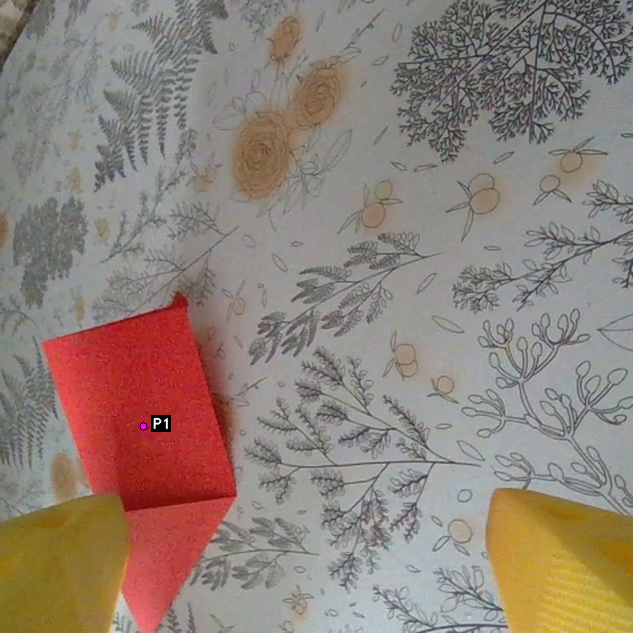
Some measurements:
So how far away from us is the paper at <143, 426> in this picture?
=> approx. 27.5 centimeters
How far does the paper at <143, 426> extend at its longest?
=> approx. 14.3 centimeters
